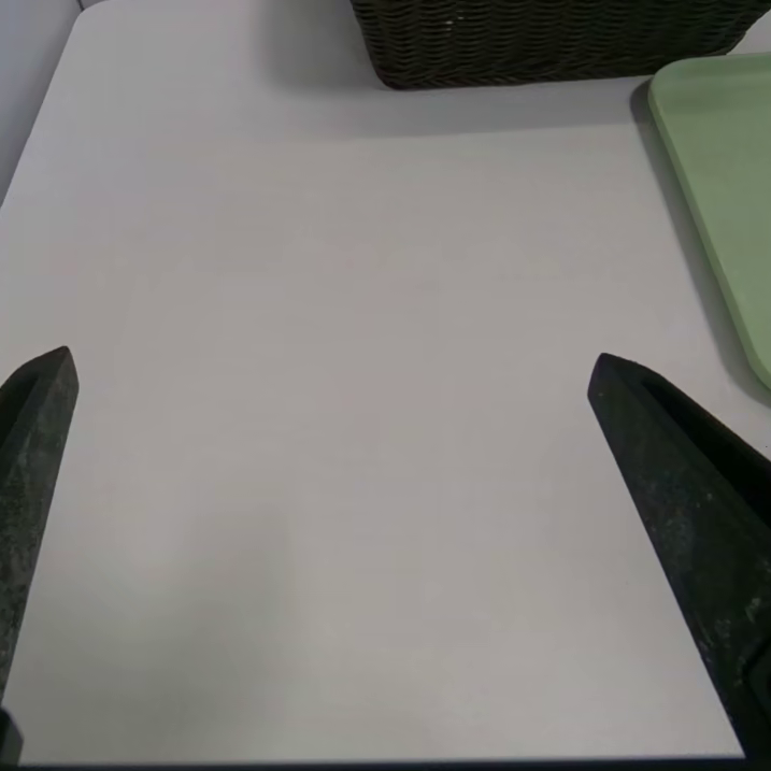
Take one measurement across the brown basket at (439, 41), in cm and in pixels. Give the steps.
True span ≈ 23.3 cm
Opposite edges: (366, 44), (736, 44)
Span in the image = 736 - 366 = 370 px
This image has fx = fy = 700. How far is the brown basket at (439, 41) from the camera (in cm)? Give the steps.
Distance = focal length × true span / span in the image = 700 × 23.3 / 370 = 44.1 cm
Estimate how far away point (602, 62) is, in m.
0.45
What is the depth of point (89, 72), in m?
0.54
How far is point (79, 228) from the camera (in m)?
0.44
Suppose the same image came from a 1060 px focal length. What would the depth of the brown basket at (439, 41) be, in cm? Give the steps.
Distance = focal length × true span / span in the image = 1060 × 23.3 / 370 = 66.8 cm
